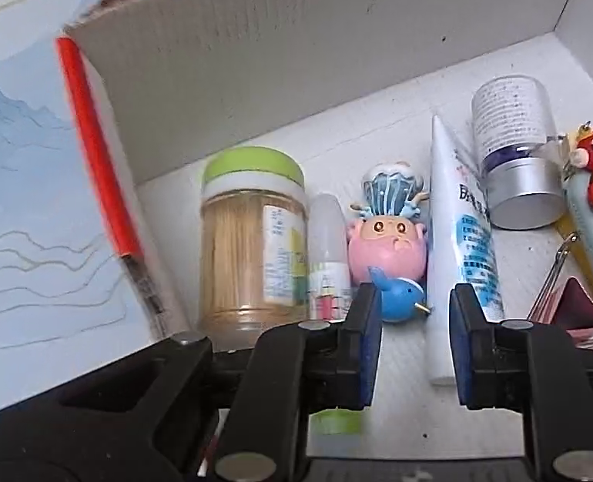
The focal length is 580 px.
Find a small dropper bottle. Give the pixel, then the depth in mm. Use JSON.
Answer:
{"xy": [327, 256], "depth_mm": 243}

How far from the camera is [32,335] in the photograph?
0.257 m

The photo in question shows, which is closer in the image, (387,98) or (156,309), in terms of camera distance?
(156,309)

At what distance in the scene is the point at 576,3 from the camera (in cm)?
29.9

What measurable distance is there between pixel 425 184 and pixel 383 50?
7.2cm

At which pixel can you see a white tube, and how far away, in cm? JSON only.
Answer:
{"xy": [460, 232], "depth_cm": 23.3}

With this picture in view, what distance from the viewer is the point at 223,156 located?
243 mm

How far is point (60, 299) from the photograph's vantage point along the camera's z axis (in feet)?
0.869

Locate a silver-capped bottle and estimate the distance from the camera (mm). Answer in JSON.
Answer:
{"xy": [516, 148], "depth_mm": 250}

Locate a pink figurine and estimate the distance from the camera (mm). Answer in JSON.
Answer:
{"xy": [393, 240], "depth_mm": 241}

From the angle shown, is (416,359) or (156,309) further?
(416,359)

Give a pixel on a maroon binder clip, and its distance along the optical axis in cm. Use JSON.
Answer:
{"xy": [576, 302], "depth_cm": 20.5}

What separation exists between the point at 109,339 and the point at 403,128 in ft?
0.607

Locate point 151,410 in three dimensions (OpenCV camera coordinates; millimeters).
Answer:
(-21, 24, 79)

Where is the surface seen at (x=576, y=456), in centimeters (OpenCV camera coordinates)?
(3.2, 2.7, 6.0)

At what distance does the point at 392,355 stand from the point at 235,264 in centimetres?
8.1

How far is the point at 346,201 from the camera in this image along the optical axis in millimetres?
283

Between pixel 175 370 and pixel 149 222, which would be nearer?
pixel 175 370

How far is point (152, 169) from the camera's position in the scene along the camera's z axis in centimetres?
28.1

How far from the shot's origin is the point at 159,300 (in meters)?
0.163

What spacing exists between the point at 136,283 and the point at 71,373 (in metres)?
0.119

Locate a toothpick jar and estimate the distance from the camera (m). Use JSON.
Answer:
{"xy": [250, 232], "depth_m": 0.228}

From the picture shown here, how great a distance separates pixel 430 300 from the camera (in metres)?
0.235
